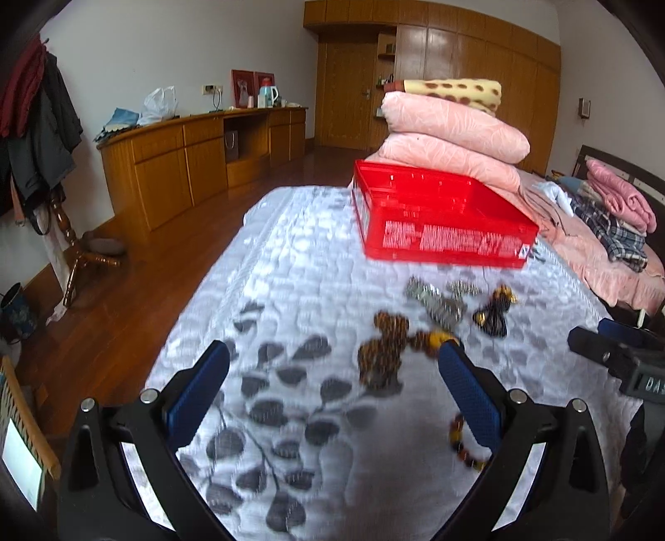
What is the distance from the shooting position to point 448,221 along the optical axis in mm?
256

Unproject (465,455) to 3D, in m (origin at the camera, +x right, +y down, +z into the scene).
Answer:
(0.082, 0.114, 0.115)

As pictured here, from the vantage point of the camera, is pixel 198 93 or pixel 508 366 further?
pixel 198 93

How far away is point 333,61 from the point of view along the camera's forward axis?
3014 mm

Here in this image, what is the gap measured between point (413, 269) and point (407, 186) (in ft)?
0.786

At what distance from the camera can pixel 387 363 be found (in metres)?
0.174

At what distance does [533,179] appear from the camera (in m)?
1.400

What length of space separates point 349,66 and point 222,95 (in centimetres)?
234.2

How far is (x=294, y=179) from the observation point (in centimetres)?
209.0

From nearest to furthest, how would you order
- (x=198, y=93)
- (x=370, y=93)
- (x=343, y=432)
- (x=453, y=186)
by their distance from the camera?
1. (x=343, y=432)
2. (x=453, y=186)
3. (x=198, y=93)
4. (x=370, y=93)

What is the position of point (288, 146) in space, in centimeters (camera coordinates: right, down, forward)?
(-48.1, -132.8, 241.3)

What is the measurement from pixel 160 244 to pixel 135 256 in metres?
0.171

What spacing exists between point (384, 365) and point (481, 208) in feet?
1.269

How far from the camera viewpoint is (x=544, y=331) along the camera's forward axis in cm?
20.2

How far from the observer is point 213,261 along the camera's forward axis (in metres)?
1.104

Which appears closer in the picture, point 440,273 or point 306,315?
point 306,315

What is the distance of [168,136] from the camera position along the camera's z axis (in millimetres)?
1078
